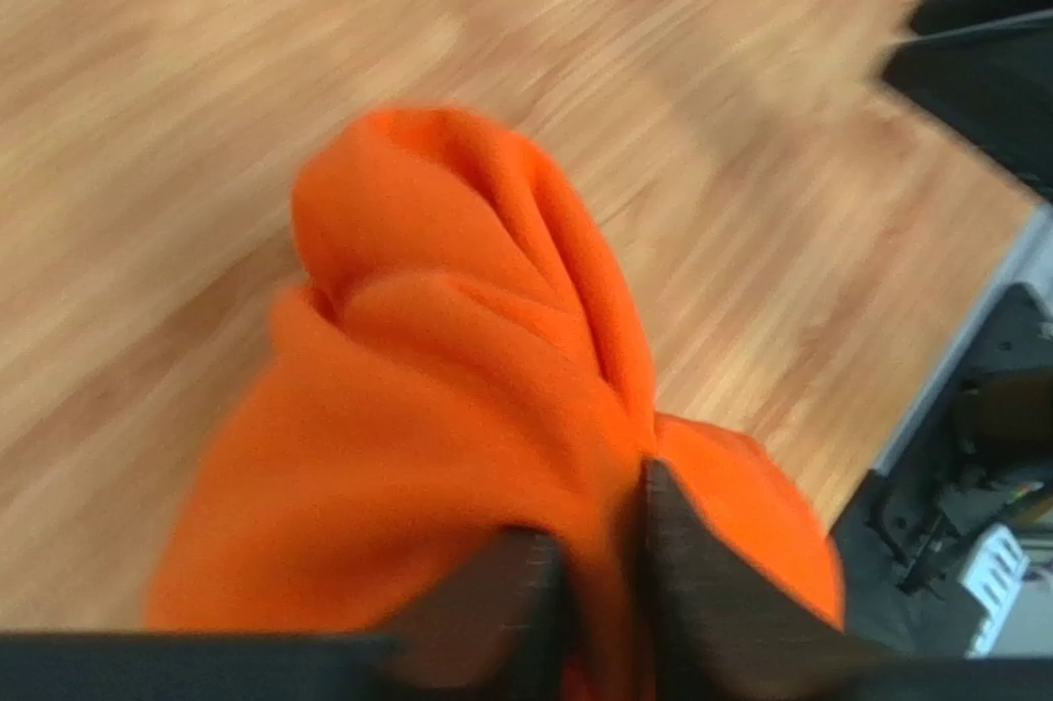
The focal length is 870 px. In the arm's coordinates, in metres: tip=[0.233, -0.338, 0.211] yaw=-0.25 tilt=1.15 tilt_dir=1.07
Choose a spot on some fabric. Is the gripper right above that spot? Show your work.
Fabric: at (449, 418)
Spot straight below the gripper: (345, 518)
Gap right in the picture ≈ -0.032 m (measured parallel to the ground, though from here the point appears right of the landing spot)
Gap up in the picture ≈ 0.006 m
Picture right, in the arm's axes = (cos(yaw), sin(yaw)) = (cos(-0.25), sin(-0.25)) = (0.969, -0.247)
Picture up, in the arm's axes = (-sin(yaw), cos(yaw)) = (0.247, 0.969)
Move = gap right · picture right + gap up · picture up = -0.032 · (0.969, -0.247) + 0.006 · (0.247, 0.969) = (-0.030, 0.014) m
Goal = tip + move = (0.233, -0.338) + (-0.030, 0.014) = (0.203, -0.324) m
Distance to move = √((-0.030)² + 0.014²) = 0.033 m
Lined up (within 0.02 m)? 0.033 ≥ 0.02, so no
